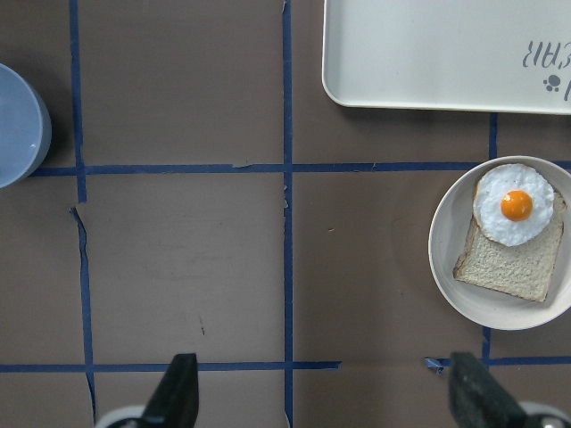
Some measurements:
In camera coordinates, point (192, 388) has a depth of 13.9 cm.
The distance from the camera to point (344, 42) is 46.8 cm.
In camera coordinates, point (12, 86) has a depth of 44.3 cm.
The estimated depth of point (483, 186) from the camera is 46.1 cm.
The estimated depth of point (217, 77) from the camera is 47.1 cm.
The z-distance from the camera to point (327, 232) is 48.7 cm.
